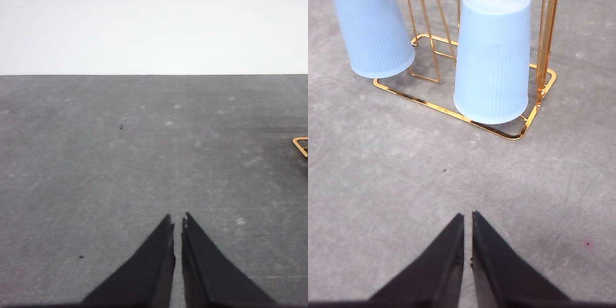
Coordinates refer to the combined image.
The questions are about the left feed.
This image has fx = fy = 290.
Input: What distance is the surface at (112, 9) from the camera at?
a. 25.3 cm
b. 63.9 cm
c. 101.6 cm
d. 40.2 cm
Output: b.
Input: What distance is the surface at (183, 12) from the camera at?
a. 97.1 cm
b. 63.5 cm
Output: b.
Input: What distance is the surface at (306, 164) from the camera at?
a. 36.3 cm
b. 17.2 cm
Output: a.
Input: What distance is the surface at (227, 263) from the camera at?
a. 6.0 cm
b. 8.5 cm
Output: b.
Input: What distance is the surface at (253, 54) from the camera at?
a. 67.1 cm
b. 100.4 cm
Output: a.
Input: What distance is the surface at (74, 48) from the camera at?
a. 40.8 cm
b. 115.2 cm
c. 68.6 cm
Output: c.
